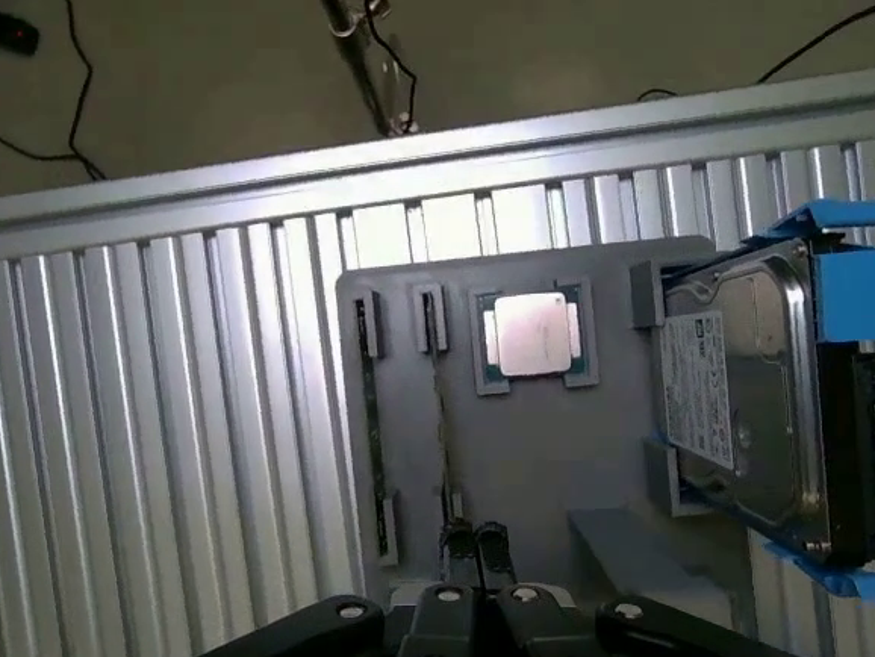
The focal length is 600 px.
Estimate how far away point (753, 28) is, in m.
1.14
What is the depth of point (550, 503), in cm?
32.4
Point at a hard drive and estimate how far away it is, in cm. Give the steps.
Location: (769, 417)
Endpoints: (760, 249), (783, 545)
Size in the image = sqrt((783 - 760)^2 + (545 - 249)^2) = 297 px
True size ≈ 9.9 cm
Distance from the camera = focal length * true size / size in the image = 600 * 9.9 / 297 = 20.0 cm
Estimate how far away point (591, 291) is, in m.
0.32
